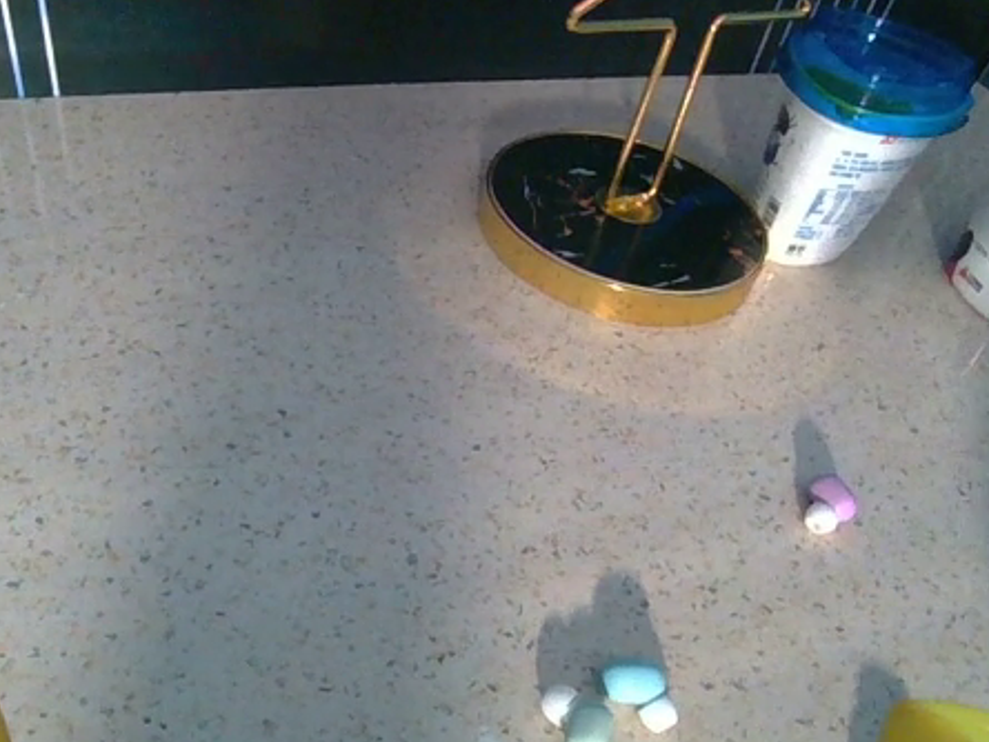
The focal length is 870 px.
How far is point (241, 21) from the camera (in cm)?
49.8
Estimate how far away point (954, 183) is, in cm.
59.0
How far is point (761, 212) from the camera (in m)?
0.48
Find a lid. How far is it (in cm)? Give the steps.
Pixel: (874, 74)
Edge pixels: (786, 51), (972, 100)
Size in the image = √((972 - 786)² + (100 - 51)²) = 192 px
True size ≈ 9.3 cm
Distance from the camera = focal length × true size / size in the image = 870 × 9.3 / 192 = 42.1 cm
